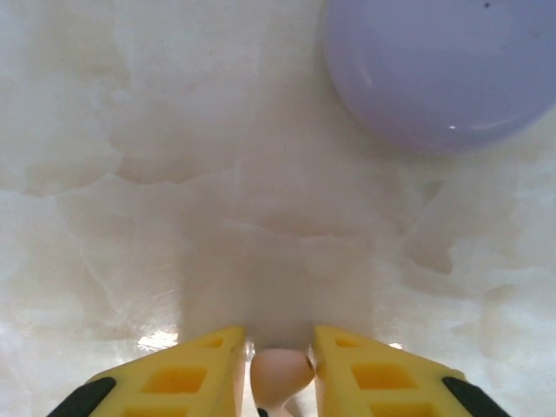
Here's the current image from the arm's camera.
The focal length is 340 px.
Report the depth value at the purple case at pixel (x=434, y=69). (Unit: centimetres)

5.9 centimetres from the camera.

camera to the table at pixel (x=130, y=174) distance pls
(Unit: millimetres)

It's roughly 81 millimetres from the lens.

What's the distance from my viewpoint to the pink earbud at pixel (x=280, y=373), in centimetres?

I'd estimate 8.5 centimetres.

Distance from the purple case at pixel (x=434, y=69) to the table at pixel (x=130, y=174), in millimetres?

Straight line: 68 millimetres.

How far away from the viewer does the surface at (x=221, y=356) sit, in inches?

Roughly 2.8 inches from the viewpoint.

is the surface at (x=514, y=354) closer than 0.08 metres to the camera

No.

